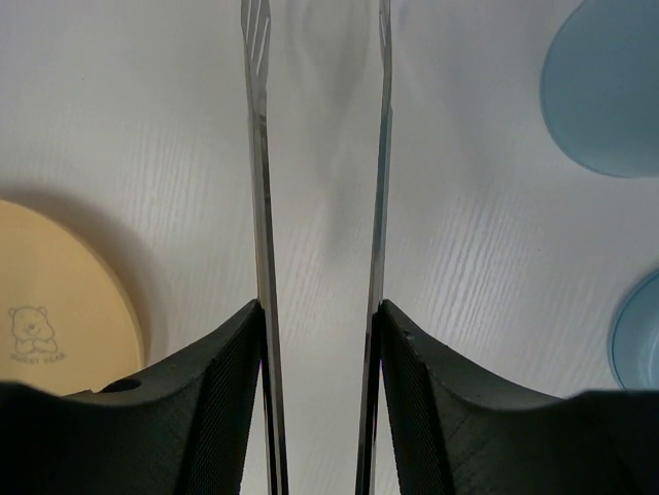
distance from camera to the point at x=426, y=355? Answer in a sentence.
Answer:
The camera sees the point at x=426, y=355 at a depth of 9.4 cm.
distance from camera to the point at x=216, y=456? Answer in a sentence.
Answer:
The camera sees the point at x=216, y=456 at a depth of 8.4 cm.
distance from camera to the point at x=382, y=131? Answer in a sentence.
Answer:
The camera sees the point at x=382, y=131 at a depth of 23.6 cm.
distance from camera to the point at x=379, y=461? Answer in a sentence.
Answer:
The camera sees the point at x=379, y=461 at a depth of 27.9 cm.
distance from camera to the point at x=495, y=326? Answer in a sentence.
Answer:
The camera sees the point at x=495, y=326 at a depth of 25.2 cm.
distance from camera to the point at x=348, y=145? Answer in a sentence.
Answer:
The camera sees the point at x=348, y=145 at a depth of 23.9 cm.
